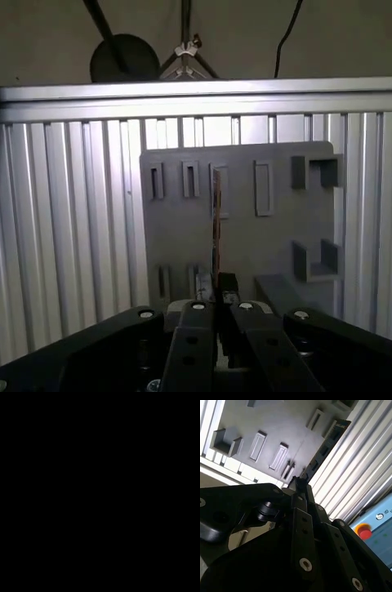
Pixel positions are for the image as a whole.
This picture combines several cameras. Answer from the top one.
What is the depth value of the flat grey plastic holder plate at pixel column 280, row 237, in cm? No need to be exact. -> around 35 cm
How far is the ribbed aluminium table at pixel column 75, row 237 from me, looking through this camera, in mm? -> around 348 mm
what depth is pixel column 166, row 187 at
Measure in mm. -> around 340 mm
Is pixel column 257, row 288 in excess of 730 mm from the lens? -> no
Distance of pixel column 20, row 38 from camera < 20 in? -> no
